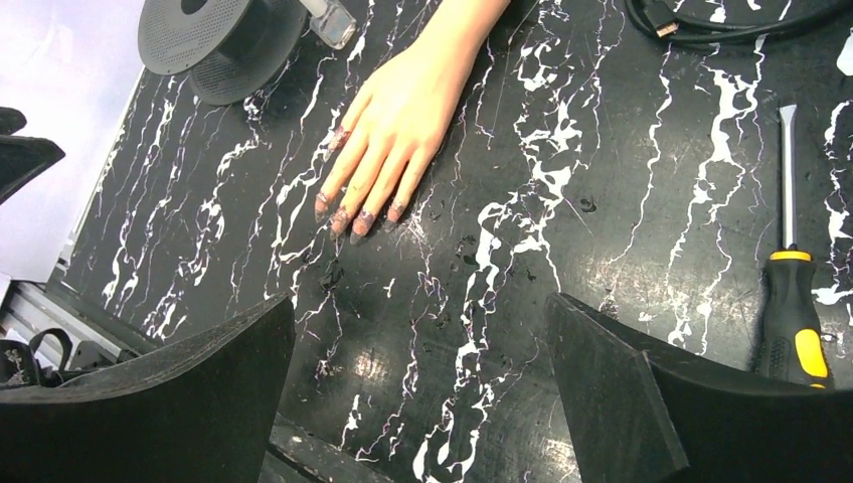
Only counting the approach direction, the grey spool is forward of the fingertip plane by thirty-four centimetres.
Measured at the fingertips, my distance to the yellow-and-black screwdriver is twenty centimetres.
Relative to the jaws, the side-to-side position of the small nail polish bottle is eight centimetres to the left.
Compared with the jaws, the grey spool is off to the left.
